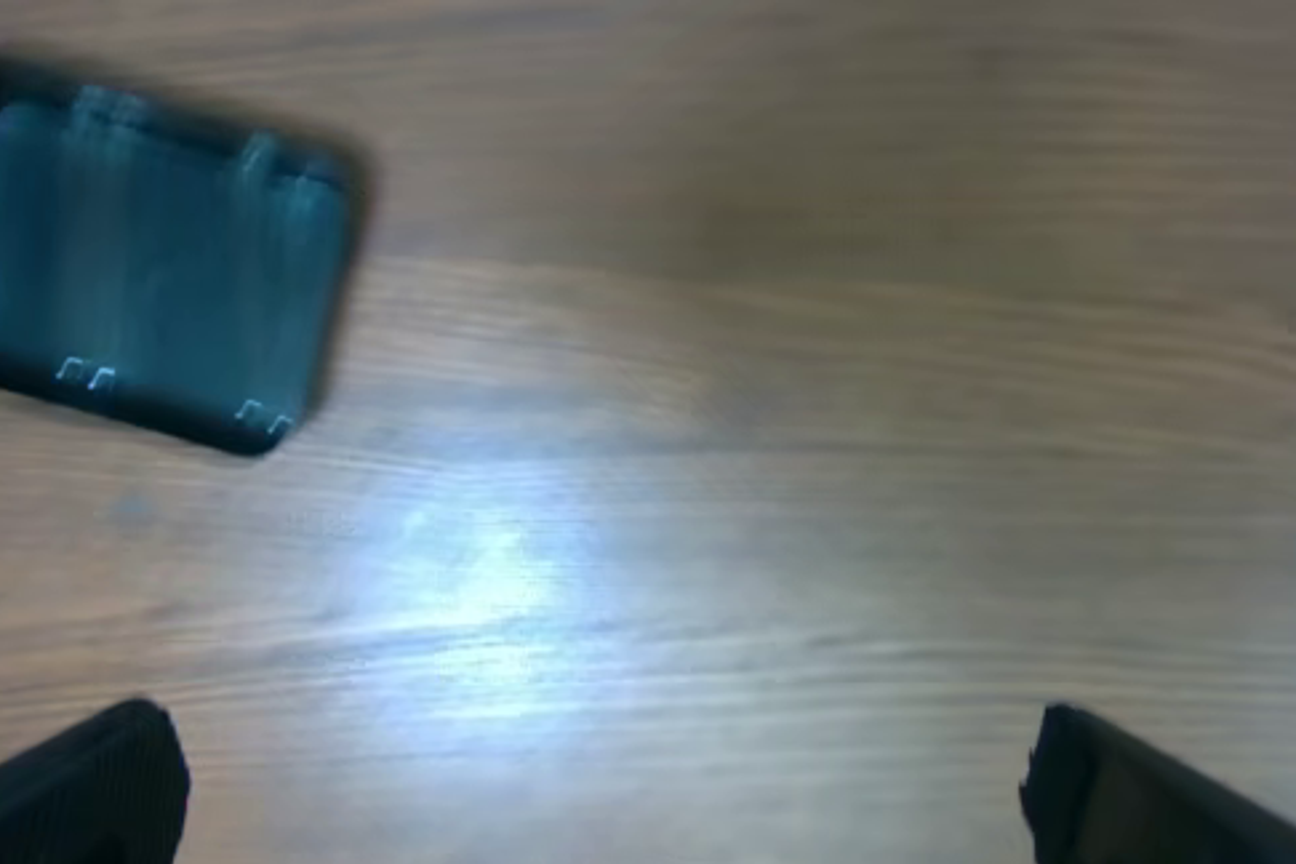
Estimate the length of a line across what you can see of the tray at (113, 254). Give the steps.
True span ~ 14.4 cm
Edge pixels: (66, 404), (151, 96)
Span in the image = sqrt((151 - 66)**2 + (404 - 96)**2) = 320 px
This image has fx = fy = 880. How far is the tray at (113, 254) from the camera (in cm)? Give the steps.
Distance = focal length * true span / span in the image = 880 * 14.4 / 320 = 39.6 cm
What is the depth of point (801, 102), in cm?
39.7
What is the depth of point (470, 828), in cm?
42.1
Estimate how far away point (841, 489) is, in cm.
41.2
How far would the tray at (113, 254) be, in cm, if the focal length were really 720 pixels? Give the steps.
Distance = focal length * true span / span in the image = 720 * 14.4 / 320 = 32.4 cm
